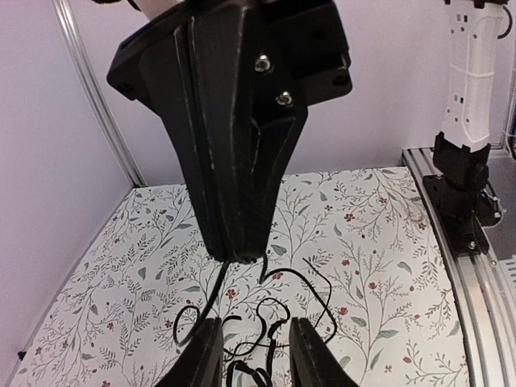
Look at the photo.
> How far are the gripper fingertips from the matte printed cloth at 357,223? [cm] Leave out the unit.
38.9
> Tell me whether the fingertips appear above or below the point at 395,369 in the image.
above
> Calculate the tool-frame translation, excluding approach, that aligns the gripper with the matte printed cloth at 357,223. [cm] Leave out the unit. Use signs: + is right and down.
(17.1, 15.5)
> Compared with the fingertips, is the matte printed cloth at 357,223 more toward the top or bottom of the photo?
top
